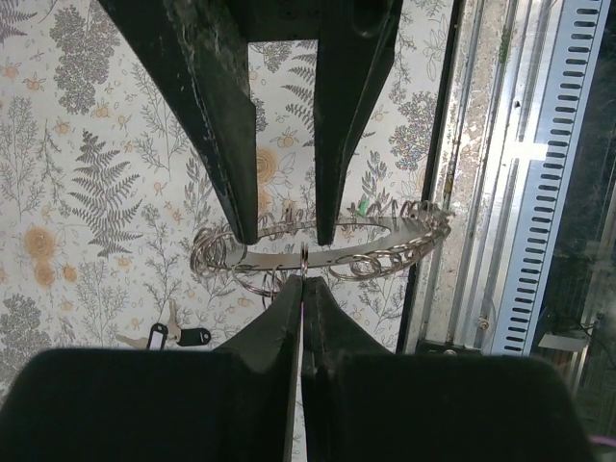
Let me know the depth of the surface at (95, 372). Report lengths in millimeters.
About 32 millimeters

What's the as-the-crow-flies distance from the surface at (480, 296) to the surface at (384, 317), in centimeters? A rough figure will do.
About 11 centimeters

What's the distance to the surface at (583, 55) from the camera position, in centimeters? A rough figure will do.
About 35 centimeters

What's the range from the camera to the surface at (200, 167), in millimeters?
About 431 millimeters

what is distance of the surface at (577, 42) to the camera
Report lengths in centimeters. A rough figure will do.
About 35 centimeters

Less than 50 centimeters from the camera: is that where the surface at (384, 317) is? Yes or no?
Yes

